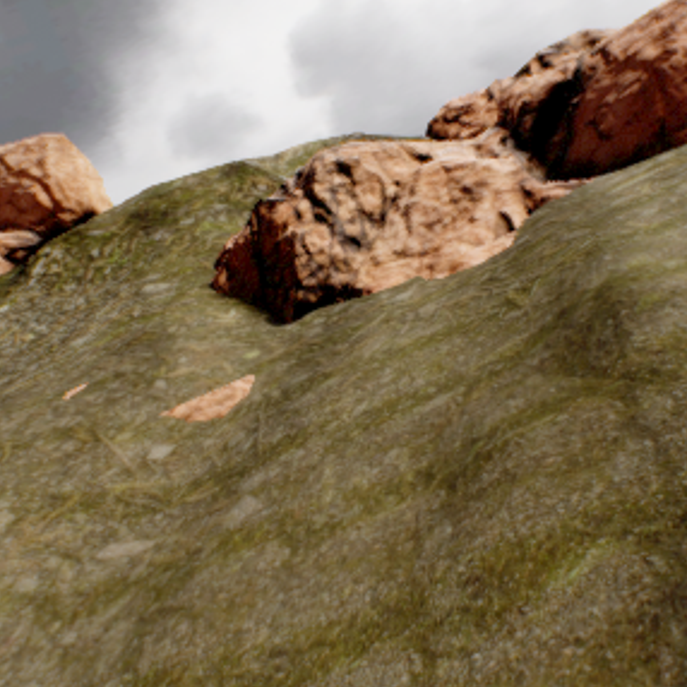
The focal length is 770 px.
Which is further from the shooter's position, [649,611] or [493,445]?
[493,445]

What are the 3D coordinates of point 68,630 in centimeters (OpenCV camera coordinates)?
(-523, 546, 1506)

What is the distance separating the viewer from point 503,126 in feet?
102

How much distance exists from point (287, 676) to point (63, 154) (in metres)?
56.3

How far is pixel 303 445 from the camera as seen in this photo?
16.8m

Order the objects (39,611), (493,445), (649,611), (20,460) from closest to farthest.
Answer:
(649,611), (493,445), (39,611), (20,460)

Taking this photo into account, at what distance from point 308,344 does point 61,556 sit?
9.54 meters

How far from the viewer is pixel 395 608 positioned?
10.2 metres

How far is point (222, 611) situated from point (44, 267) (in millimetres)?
41069

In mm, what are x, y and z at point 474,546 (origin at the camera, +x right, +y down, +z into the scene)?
(1738, 2662, 10175)

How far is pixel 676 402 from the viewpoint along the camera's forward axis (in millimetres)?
10253

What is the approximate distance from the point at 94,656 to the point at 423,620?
6.92 metres

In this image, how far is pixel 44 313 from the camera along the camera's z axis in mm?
43657

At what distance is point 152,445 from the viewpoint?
21766 mm

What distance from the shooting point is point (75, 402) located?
2635cm

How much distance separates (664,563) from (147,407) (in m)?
18.7

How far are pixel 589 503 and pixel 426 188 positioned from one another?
70.3ft

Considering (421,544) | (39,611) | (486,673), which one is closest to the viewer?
(486,673)

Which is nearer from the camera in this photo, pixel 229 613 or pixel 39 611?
pixel 229 613

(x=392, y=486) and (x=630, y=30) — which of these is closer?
(x=392, y=486)

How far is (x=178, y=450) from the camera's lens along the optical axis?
21.0 m

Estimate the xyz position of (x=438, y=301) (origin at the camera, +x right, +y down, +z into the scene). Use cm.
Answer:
(267, -119, 2130)

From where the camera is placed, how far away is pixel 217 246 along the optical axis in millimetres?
43114
